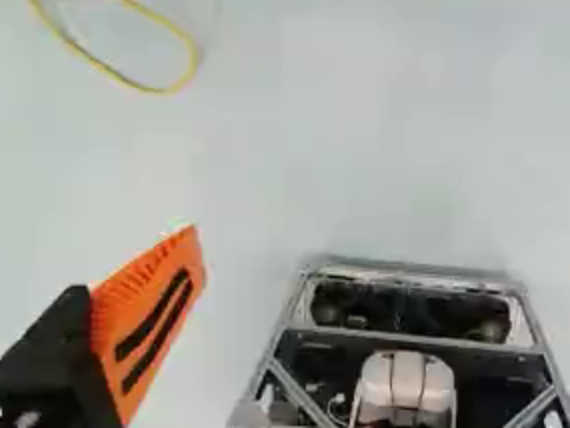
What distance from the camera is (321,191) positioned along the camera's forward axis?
1.26 meters

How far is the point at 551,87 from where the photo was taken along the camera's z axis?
998 millimetres

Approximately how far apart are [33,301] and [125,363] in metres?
1.59

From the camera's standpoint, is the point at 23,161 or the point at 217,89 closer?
the point at 217,89

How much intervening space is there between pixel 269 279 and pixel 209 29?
2.208 ft

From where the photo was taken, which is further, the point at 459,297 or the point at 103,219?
the point at 103,219

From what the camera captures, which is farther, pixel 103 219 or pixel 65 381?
pixel 103 219

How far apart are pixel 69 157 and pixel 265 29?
0.64 m

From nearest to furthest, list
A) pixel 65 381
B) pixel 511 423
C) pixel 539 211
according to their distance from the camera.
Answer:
pixel 65 381
pixel 511 423
pixel 539 211

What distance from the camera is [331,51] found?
3.653ft

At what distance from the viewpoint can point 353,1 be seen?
105.4 centimetres

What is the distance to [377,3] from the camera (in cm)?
104.1

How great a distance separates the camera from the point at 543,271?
3.824 feet

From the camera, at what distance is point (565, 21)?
93.4cm

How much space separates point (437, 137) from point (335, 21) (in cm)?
37.5

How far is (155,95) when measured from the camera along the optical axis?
1279 mm

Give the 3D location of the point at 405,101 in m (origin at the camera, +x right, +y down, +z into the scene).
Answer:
(0.288, -0.271, 1.110)

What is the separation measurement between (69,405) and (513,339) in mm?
1119

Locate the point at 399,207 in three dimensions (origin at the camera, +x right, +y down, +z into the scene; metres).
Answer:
(0.293, -0.014, 1.215)

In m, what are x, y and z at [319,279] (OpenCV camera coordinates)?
(0.086, 0.152, 1.182)

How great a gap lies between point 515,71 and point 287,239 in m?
0.73

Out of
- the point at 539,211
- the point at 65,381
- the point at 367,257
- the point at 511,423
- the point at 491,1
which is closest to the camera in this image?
the point at 65,381

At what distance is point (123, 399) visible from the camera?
0.15m
